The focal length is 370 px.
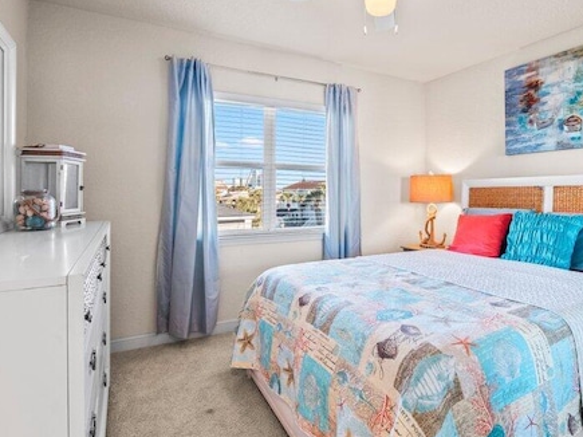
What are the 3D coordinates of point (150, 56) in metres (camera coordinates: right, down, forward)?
(-1.09, -1.29, 3.01)

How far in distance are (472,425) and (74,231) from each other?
193 cm

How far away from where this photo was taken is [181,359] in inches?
112

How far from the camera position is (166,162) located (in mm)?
3069

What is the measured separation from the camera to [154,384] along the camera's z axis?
2514mm

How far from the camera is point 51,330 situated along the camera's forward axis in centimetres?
97

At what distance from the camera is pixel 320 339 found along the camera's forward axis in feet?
5.34

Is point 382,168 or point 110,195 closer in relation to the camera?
point 110,195

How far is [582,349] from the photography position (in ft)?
4.53

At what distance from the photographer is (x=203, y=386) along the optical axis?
245 centimetres

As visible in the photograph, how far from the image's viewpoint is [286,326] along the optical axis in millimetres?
1935

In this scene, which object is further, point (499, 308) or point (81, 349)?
point (499, 308)

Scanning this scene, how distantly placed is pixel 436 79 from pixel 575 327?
333 cm

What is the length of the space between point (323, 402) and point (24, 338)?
1.06 m

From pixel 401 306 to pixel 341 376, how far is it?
40 centimetres

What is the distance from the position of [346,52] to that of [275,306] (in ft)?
8.20

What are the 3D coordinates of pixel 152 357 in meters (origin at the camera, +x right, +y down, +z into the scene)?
(-1.00, 1.01, 2.92)

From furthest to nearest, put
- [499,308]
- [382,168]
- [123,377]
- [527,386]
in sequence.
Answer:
[382,168]
[123,377]
[499,308]
[527,386]

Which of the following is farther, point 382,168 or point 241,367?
point 382,168

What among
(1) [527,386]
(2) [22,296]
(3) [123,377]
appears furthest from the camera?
(3) [123,377]

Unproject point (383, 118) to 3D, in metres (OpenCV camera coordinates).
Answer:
(1.04, -1.11, 3.94)

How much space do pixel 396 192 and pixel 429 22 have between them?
73.2 inches

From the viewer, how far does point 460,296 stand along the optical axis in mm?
1699
